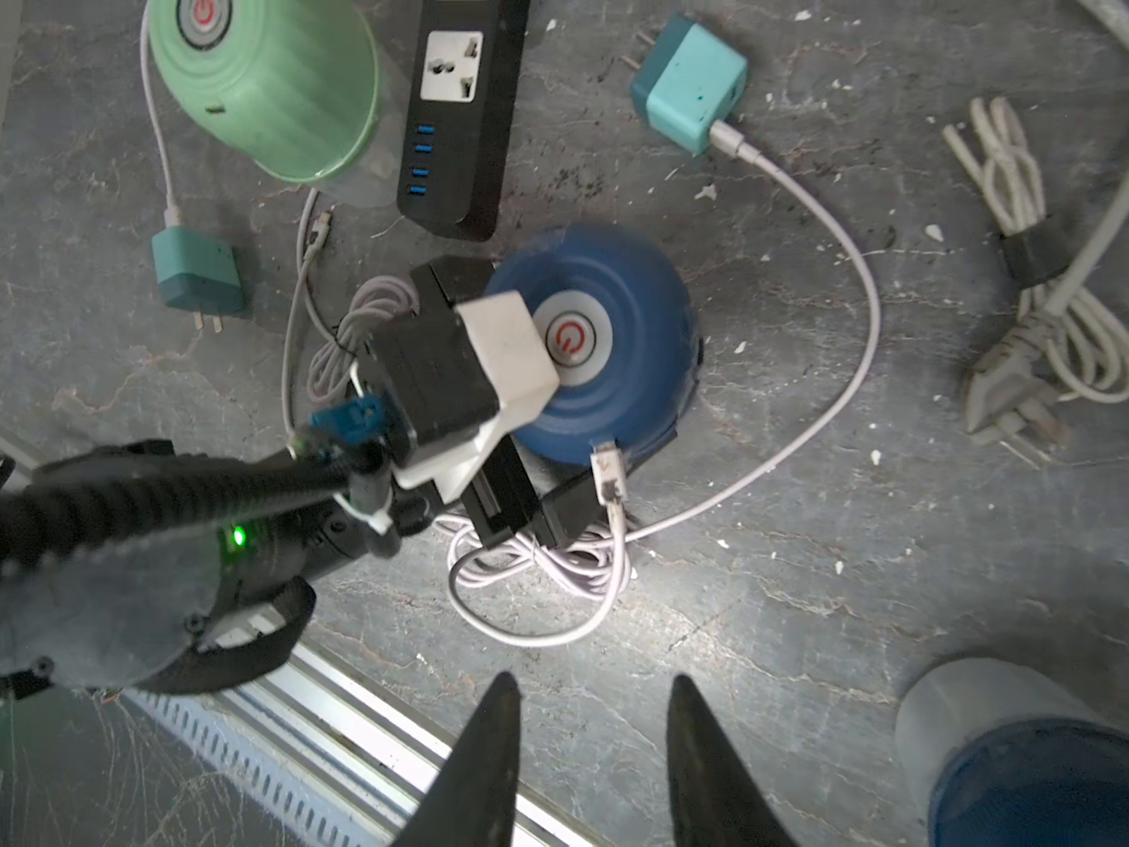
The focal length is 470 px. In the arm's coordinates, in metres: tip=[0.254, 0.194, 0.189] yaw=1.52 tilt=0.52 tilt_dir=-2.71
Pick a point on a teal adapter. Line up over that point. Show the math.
Teal adapter: pixel (686, 89)
Where the gripper would land: (680, 521)
Gap right in the picture ~ 0.004 m
Gap up in the picture ~ 0.201 m
Picture right, in the arm's axes = (cos(yaw), sin(yaw)) = (cos(1.52), sin(1.52)) = (0.051, 0.999)
Picture up, in the arm's axes = (-sin(yaw), cos(yaw)) = (-0.999, 0.051)
Move = gap right * picture right + gap up * picture up = 0.004 * (0.051, 0.999) + 0.201 * (-0.999, 0.051) = (-0.201, 0.014) m
Goal = tip + move = (0.254, 0.194) + (-0.201, 0.014) = (0.053, 0.208) m
Distance to move = sqrt((-0.201)**2 + 0.014**2) = 0.201 m
Lined up to begin with (within 0.02 m)? 0.201 >= 0.02, so no
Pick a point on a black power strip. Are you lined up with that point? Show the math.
Black power strip: pixel (470, 48)
Where the gripper would land: (680, 521)
Gap right in the picture ~ -0.114 m
Gap up in the picture ~ 0.242 m
Picture right, in the arm's axes = (cos(yaw), sin(yaw)) = (cos(1.52), sin(1.52)) = (0.051, 0.999)
Picture up, in the arm's axes = (-sin(yaw), cos(yaw)) = (-0.999, 0.051)
Move = gap right * picture right + gap up * picture up = -0.114 * (0.051, 0.999) + 0.242 * (-0.999, 0.051) = (-0.248, -0.102) m
Goal = tip + move = (0.254, 0.194) + (-0.248, -0.102) = (0.006, 0.092) m
Distance to move = sqrt((-0.248)**2 + (-0.102)**2) = 0.268 m
Lined up (within 0.02 m)? 0.268 >= 0.02, so no
